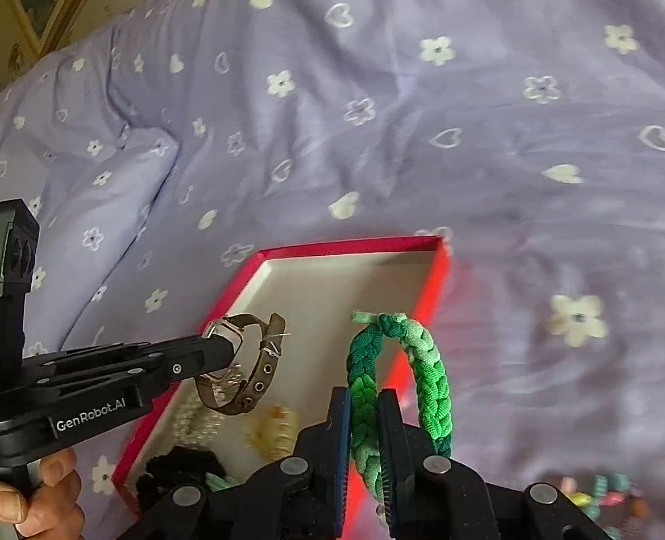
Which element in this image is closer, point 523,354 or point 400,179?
point 523,354

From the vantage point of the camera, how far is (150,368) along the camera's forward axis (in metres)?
0.140

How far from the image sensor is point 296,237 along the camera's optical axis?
1.323ft

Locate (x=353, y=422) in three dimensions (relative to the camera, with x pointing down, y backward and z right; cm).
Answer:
(5.0, -10.8, 0.7)

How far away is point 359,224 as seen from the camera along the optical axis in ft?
1.210

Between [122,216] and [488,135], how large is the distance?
2.134 ft

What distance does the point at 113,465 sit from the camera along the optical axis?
0.835 feet

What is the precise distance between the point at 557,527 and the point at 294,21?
0.566 metres

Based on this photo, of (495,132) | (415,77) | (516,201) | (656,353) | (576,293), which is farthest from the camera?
(415,77)

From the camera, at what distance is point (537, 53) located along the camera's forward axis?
12.31 inches

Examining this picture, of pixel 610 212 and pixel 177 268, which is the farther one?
pixel 177 268

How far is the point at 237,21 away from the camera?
443 millimetres

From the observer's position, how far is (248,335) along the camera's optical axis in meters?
0.201

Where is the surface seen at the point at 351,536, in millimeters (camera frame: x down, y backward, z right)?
(141, -147, 8)

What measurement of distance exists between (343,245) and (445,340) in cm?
13.6

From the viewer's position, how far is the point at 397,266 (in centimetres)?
28.8

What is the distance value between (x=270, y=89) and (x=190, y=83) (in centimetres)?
20.7

